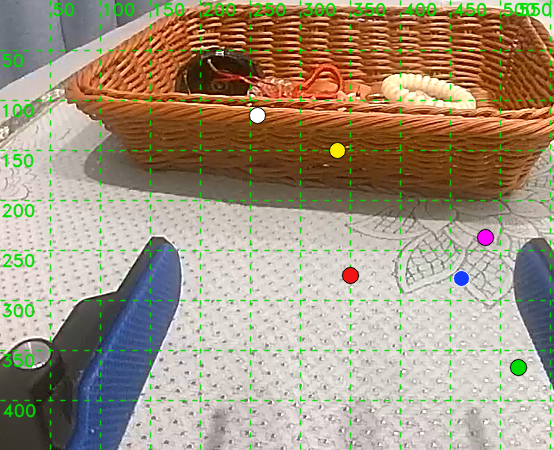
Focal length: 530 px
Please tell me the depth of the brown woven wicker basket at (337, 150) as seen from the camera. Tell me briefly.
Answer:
About 266 millimeters.
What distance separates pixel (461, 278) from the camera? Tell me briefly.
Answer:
228 millimeters.
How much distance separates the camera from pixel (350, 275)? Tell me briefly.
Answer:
Estimated at 238 millimeters.
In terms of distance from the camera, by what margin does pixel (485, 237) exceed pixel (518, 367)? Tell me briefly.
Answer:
by 67 millimeters
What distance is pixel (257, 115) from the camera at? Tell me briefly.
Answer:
About 249 millimeters.
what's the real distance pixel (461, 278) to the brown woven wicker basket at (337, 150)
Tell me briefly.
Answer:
About 89 millimeters.
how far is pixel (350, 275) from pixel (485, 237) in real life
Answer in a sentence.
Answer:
I get 72 millimeters.
